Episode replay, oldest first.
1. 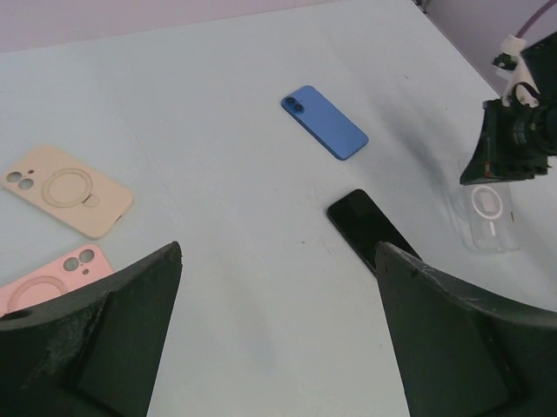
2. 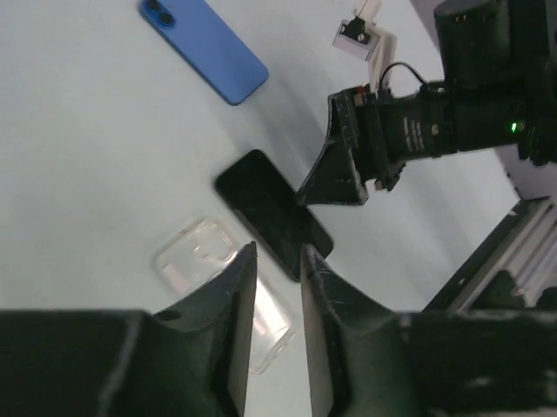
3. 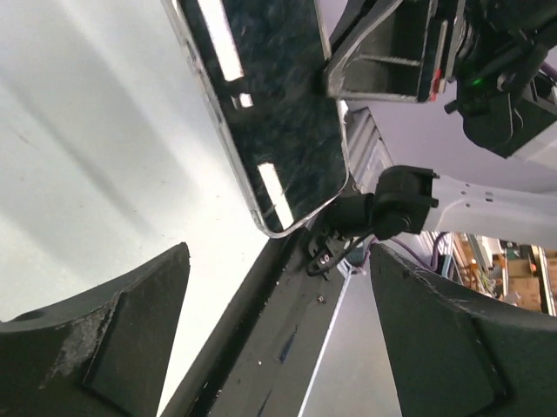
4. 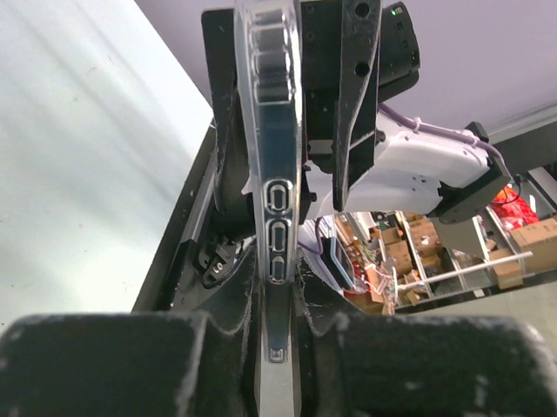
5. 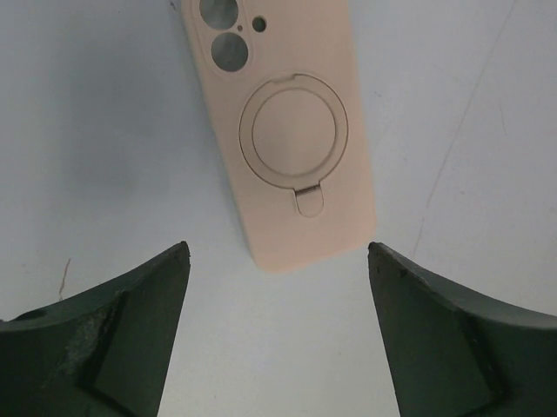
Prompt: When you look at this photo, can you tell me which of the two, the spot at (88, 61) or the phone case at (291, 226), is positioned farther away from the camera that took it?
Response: the phone case at (291, 226)

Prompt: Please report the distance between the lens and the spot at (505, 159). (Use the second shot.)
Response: Depth: 62.3 centimetres.

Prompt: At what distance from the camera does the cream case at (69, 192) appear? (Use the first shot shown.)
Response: Somewhere near 42.1 centimetres.

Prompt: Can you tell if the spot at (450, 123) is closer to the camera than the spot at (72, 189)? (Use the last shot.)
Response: Nope.

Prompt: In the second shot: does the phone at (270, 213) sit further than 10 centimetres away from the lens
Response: Yep.

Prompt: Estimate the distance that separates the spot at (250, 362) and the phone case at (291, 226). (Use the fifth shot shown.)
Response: Just about 10.1 centimetres.

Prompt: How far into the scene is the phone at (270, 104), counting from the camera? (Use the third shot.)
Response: Close to 17.2 centimetres.

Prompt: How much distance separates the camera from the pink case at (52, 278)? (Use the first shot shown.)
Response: That's 37.0 centimetres.

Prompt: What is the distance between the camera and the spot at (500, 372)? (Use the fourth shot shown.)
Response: Somewhere near 3.1 centimetres.

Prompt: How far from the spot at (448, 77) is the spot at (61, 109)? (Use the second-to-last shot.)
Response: Roughly 65.9 centimetres.

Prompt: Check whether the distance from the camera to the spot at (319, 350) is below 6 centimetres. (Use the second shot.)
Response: Nope.

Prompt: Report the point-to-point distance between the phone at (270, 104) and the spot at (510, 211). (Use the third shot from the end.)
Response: I get 35.7 centimetres.

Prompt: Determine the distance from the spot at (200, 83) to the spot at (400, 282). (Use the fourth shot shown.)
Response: The distance is about 426.4 centimetres.

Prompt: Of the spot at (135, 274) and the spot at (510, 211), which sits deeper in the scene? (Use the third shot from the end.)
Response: Probably the spot at (510, 211).

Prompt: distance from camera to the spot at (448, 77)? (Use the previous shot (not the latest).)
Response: About 66.3 centimetres from the camera.

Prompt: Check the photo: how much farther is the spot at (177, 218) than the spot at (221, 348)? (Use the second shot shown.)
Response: The spot at (177, 218) is 26.5 centimetres farther back.

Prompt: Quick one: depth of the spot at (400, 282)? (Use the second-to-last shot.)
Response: The depth is 439.4 centimetres.

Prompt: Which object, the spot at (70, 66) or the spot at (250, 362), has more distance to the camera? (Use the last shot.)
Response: Probably the spot at (250, 362).

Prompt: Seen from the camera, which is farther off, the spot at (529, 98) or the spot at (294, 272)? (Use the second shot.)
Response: The spot at (294, 272) is farther.

